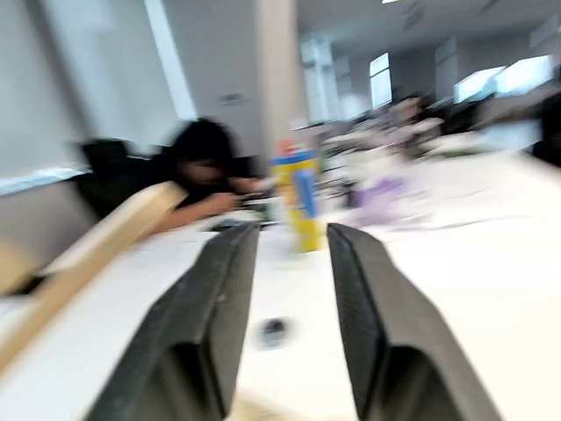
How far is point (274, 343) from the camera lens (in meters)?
0.338

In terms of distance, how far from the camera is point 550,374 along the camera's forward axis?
0.753ft

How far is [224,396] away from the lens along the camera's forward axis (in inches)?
2.43

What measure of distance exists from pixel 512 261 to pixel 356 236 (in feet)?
1.566

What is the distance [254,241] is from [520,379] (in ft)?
1.018

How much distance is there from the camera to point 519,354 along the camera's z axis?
25.8cm

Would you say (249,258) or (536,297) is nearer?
(249,258)

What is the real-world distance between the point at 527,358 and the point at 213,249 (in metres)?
0.347

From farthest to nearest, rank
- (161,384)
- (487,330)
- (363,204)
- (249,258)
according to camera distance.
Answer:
(363,204) > (487,330) > (249,258) > (161,384)

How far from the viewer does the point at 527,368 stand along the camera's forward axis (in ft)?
0.791

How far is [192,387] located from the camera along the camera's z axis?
0.058m

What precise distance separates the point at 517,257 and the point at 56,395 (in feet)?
2.223

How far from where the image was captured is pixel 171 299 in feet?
0.198

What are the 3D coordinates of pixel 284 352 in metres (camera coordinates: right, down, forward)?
(0.005, 0.176, 0.323)

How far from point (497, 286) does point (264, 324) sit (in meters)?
0.328

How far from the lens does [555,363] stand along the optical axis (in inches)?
9.39

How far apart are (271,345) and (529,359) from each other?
10.77 inches

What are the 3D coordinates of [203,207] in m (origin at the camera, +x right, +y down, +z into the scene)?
(-0.275, -0.009, 0.955)

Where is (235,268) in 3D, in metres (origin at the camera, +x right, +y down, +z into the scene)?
(-0.012, 0.015, 0.069)

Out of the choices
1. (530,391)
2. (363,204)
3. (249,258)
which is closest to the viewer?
(249,258)

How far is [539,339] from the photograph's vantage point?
26.8 centimetres

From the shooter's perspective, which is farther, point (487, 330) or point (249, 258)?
point (487, 330)

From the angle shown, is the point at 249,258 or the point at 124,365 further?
the point at 249,258
